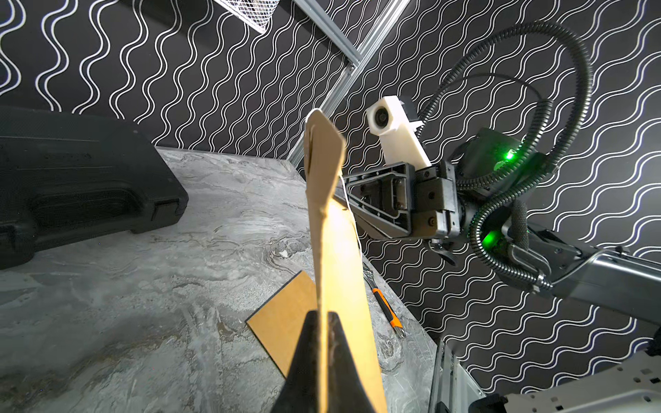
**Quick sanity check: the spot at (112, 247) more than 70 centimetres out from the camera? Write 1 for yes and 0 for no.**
0

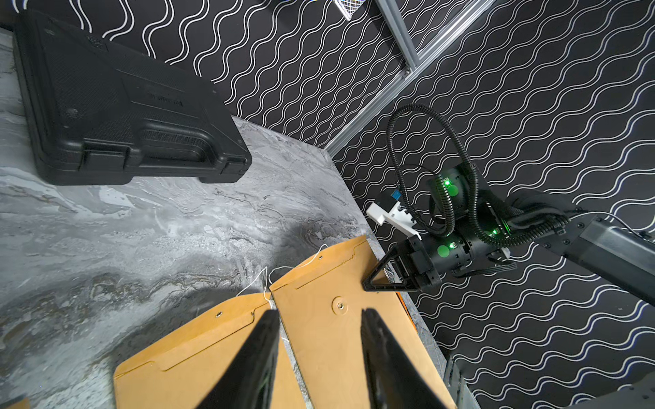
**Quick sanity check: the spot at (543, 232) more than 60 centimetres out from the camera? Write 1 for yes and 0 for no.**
0

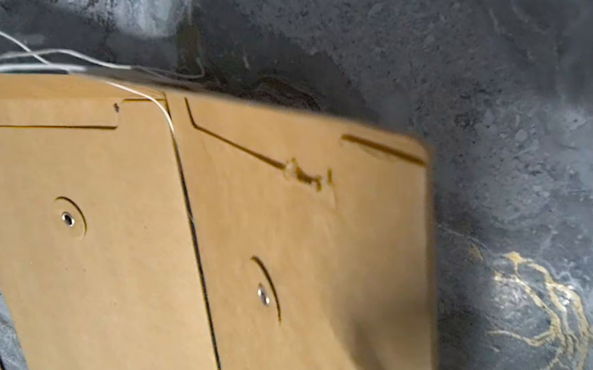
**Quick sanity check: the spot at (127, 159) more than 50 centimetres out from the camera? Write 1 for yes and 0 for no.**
0

